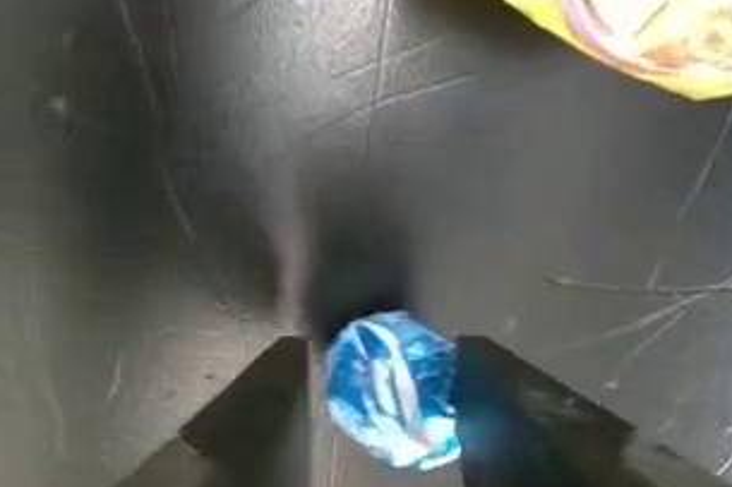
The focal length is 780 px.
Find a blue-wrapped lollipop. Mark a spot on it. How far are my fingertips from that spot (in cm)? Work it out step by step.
Where the fingertips would meet: pixel (379, 370), depth ≈ 10.9 cm
Blue-wrapped lollipop: pixel (392, 392), depth ≈ 10.1 cm
Ahead = object depth - fingertip depth = 10.1 - 10.9 = -0.8 cm
Right of the fingertips ≈ 0.1 cm
Down from the fingertips ≈ 0.2 cm
Total distance = sqrt(ahead^2 + right^2 + down^2) = sqrt((-0.8)^2 + 0.1^2 + 0.2^2) = 0.8 cm
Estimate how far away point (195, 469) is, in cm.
6.7
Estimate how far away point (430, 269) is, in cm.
11.8
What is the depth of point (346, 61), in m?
0.10
